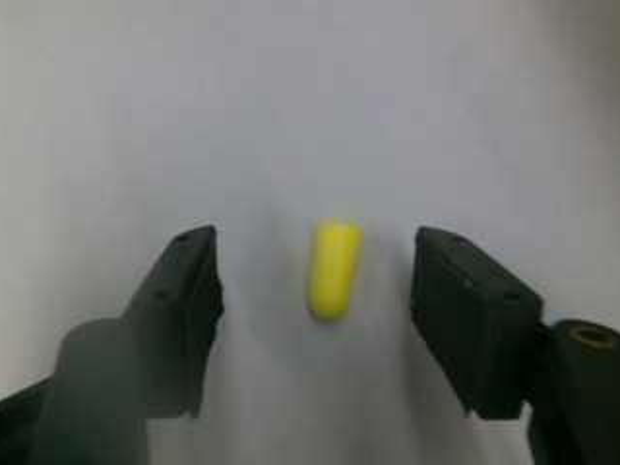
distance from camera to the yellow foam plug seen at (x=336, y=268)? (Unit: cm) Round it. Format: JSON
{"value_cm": 11}

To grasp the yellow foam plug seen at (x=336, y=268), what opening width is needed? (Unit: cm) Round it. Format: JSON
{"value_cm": 1}

